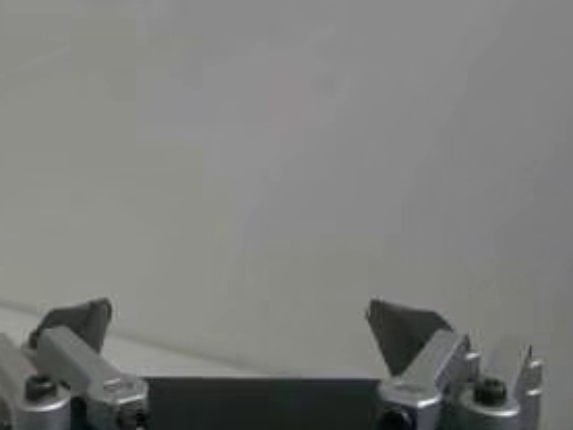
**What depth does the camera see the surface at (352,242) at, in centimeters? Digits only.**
55.4

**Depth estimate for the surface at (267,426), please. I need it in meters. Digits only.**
0.154

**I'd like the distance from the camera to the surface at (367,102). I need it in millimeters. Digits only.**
523

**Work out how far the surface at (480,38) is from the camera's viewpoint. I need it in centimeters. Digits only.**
50.3

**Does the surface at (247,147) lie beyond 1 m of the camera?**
no

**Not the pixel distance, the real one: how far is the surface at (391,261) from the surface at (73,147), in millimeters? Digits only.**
278

